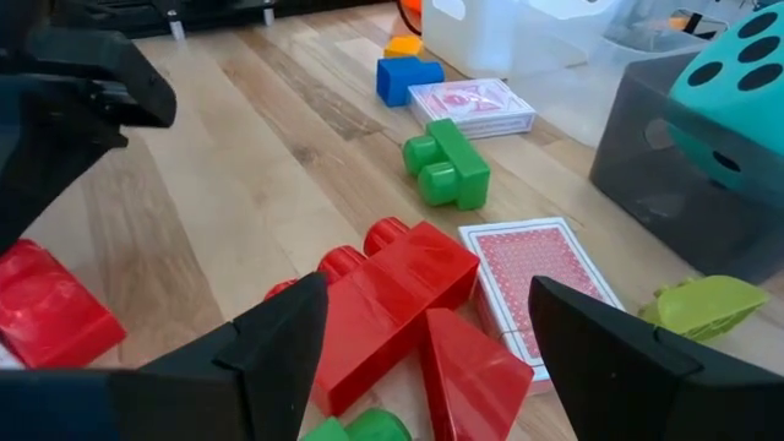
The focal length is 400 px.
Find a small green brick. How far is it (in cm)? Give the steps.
Position in the image: (442, 159)
Opposite edges: (421, 136), (476, 209)
Apparent span = √((476 - 421)² + (209 - 136)²) = 91 px
Real span ≈ 6.2 cm
Distance from the camera = focal length × real span / apparent span = 400 × 6.2 / 91 = 27.3 cm
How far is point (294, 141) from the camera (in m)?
0.31
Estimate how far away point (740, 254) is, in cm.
21.5
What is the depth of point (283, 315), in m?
0.08
